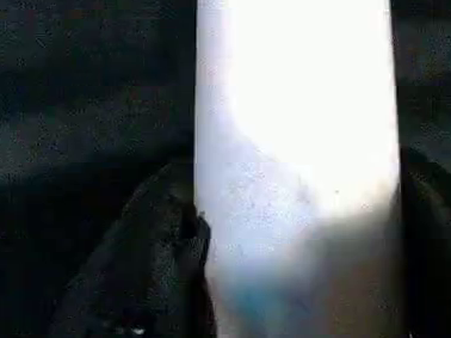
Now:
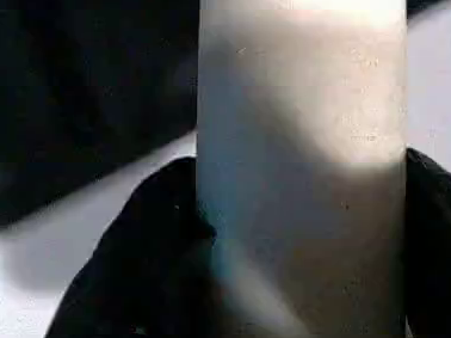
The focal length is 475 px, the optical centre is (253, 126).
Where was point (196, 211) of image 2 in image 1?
on the gripper
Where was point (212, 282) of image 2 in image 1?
moved
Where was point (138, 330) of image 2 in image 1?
on the gripper
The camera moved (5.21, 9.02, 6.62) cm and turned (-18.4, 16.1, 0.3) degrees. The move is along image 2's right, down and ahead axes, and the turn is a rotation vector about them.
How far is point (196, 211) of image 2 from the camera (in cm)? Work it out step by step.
Match in image 1: it moves with the camera, so can't triangulate
Estimated depth ≈ 8.9 cm
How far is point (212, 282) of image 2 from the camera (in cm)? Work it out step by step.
Match in image 1: it moved, so can't triangulate
Estimated depth ≈ 8.4 cm
